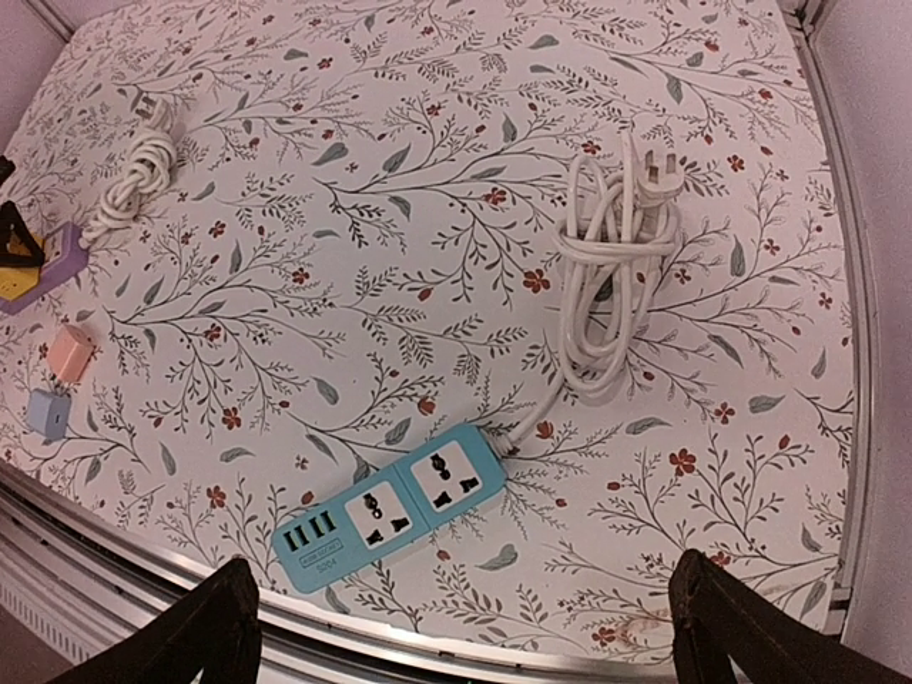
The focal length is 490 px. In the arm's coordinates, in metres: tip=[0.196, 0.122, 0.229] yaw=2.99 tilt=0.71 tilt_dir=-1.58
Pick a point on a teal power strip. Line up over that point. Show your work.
Teal power strip: pixel (448, 476)
Going straight down, the gripper lands at: (504, 507)
Gap right in the picture ≈ -0.032 m
Gap up in the picture ≈ 0.022 m
Picture right, in the arm's axes = (cos(yaw), sin(yaw)) = (cos(2.99), sin(2.99)) = (-0.989, 0.151)
Picture up, in the arm's axes = (-sin(yaw), cos(yaw)) = (-0.151, -0.989)
Move = gap right · picture right + gap up · picture up = -0.032 · (-0.989, 0.151) + 0.022 · (-0.151, -0.989) = (0.028, -0.027) m
Target = tip + move = (0.196, 0.122) + (0.028, -0.027) = (0.224, 0.095) m
Distance to move = √(0.028² + (-0.027)²) = 0.039 m
Already lined up (within 0.02 m)? 0.039 ≥ 0.02, so no
